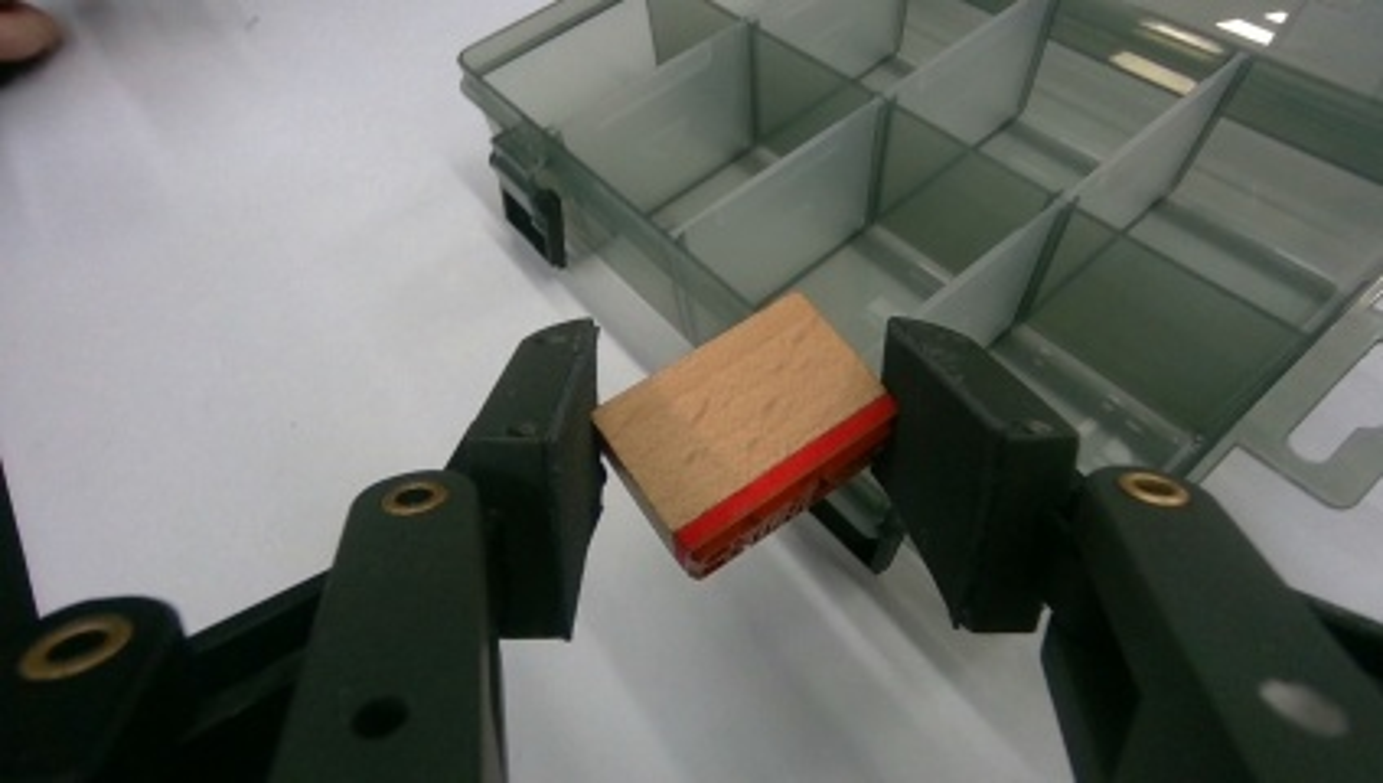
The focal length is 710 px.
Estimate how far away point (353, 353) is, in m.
0.20
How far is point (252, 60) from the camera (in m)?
0.28
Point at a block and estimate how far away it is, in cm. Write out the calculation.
Position in the image: (745, 432)
Endpoints: (638, 501), (855, 356)
Apparent size = sqrt((855 - 638)^2 + (501 - 356)^2) = 261 px
True size ≈ 3.3 cm
Depth = focal length * true size / apparent size = 710 * 3.3 / 261 = 9.0 cm
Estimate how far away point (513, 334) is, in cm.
19.3
